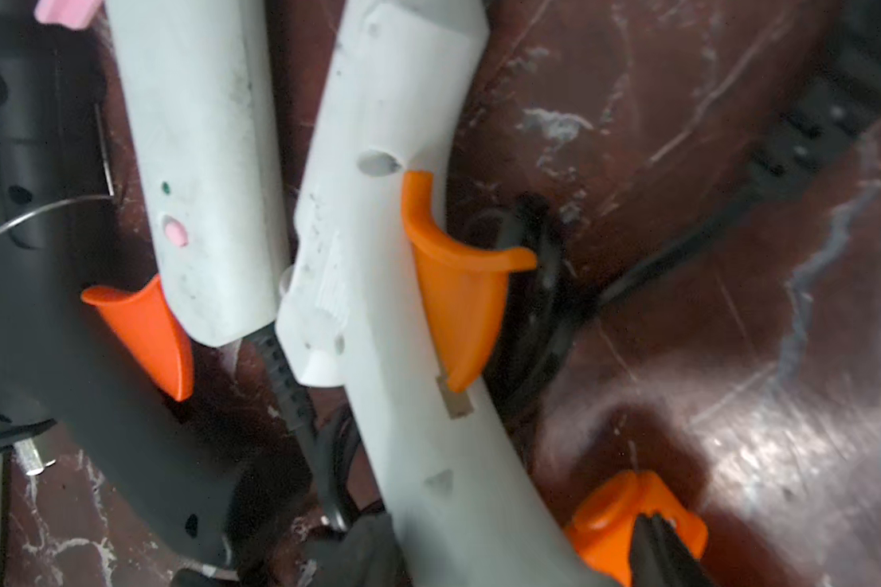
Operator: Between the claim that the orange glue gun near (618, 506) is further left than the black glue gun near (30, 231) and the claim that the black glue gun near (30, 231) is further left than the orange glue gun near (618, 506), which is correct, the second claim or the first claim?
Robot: The second claim.
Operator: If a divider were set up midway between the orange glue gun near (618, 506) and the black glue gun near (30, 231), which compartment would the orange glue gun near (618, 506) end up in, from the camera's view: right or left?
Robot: Right.
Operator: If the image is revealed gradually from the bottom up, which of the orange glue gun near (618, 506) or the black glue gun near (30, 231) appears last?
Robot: The black glue gun.
